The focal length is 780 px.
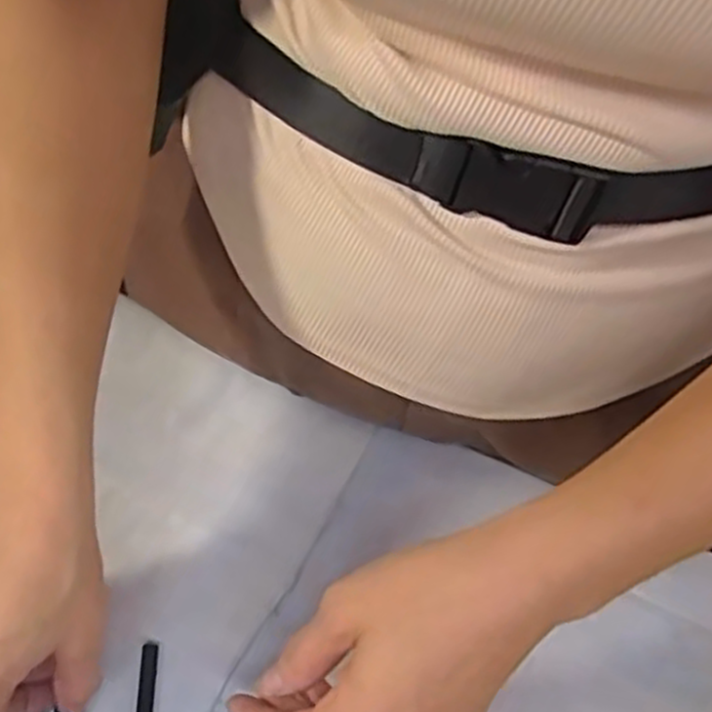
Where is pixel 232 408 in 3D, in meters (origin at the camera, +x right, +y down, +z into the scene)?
(-0.074, 0.031, 0.449)

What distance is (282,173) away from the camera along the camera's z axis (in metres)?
0.342

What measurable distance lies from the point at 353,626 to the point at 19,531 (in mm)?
133

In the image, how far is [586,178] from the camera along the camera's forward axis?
29.6 cm

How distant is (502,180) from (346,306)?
80 millimetres

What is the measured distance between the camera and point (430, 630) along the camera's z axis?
26.2cm

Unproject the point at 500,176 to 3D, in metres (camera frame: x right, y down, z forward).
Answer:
(0.046, -0.060, 0.302)

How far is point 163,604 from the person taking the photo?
0.373 metres

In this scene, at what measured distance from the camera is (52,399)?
0.289 meters

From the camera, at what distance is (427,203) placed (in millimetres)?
319

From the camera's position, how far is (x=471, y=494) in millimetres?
429

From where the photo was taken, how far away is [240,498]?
1.378 feet

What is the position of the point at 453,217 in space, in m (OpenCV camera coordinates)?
(0.032, -0.049, 0.319)

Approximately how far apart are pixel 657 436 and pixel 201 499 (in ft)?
0.746

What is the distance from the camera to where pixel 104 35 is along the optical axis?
0.300 m

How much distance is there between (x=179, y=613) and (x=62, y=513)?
0.114m

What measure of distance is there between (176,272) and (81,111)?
0.147 meters
